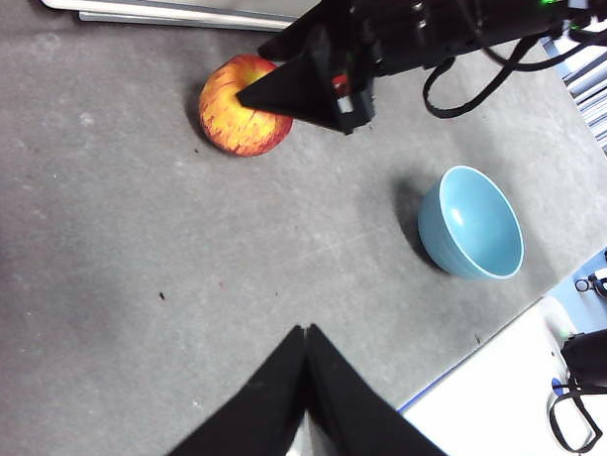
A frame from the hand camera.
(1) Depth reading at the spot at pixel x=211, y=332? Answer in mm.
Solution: 313 mm.
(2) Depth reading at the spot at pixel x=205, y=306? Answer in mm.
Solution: 318 mm.
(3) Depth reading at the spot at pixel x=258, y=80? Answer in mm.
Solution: 319 mm.
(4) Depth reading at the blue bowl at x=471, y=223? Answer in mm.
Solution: 507 mm.
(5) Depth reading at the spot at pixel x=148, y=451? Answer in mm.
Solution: 265 mm.
